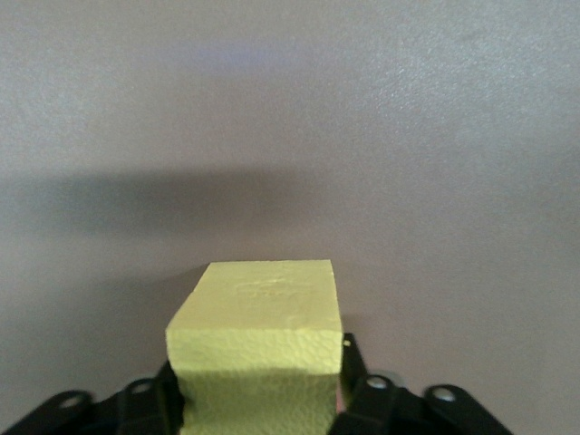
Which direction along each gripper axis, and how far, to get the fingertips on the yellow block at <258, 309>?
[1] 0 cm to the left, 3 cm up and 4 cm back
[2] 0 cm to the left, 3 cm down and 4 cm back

[1]

